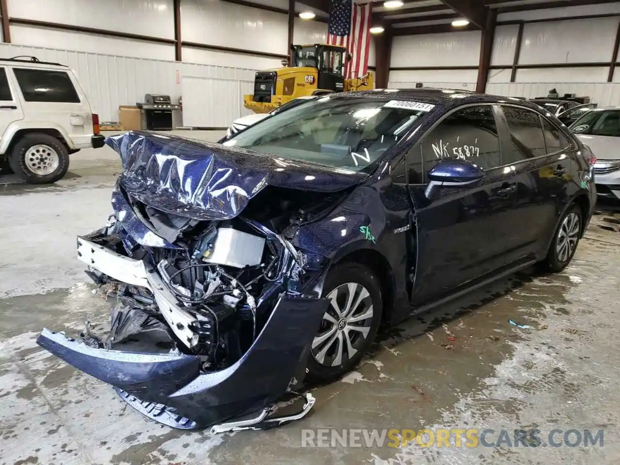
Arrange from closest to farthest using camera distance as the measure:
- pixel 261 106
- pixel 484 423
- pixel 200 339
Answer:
pixel 200 339
pixel 484 423
pixel 261 106

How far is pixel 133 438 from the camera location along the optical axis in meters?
2.09

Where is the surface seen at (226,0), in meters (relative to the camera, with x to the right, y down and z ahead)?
(-3.06, -8.54, 17.36)

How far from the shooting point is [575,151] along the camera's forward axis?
4109 mm

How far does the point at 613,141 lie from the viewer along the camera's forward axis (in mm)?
7453

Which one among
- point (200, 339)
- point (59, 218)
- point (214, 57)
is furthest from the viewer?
point (214, 57)

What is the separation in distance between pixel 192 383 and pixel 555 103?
13.4 metres

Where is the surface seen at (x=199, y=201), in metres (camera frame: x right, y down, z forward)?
(-0.50, -0.14, 2.13)

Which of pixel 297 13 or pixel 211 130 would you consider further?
pixel 297 13

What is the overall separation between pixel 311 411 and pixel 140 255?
1.20 metres

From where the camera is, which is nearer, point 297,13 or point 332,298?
point 332,298

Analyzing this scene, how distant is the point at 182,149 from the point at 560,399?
238cm

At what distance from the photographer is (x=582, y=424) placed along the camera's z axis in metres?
2.33

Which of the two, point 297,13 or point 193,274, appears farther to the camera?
point 297,13

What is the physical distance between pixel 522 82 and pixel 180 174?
20.8m

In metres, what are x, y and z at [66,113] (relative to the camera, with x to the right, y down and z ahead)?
(-3.91, -1.91, 7.55)

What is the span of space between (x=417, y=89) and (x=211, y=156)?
185 centimetres

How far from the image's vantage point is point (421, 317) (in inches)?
135

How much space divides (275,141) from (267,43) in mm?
17356

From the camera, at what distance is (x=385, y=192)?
251cm

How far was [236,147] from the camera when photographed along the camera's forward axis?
10.5 feet

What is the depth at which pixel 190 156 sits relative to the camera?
2299 mm

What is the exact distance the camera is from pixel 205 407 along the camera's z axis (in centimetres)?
196
